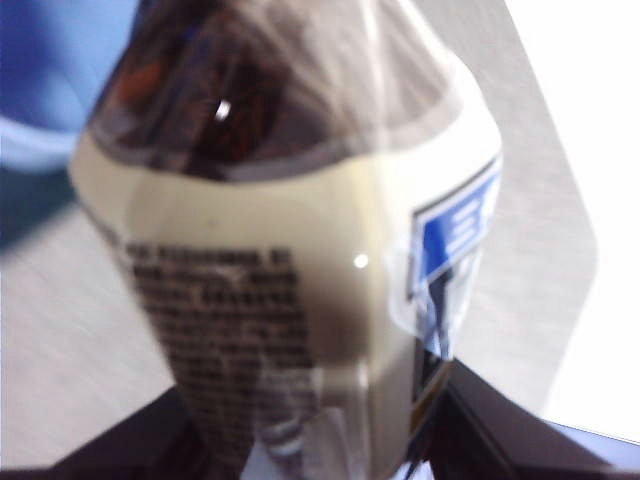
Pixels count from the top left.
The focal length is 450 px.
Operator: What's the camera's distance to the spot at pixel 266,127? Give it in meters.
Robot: 0.138 m
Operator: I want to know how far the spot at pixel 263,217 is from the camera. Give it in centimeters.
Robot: 9.0 cm
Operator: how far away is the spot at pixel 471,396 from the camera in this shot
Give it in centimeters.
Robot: 8.6 cm
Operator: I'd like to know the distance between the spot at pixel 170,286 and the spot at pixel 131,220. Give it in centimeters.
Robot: 10.2 cm
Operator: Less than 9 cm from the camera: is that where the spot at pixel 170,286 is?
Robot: yes
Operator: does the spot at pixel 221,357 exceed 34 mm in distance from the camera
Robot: yes
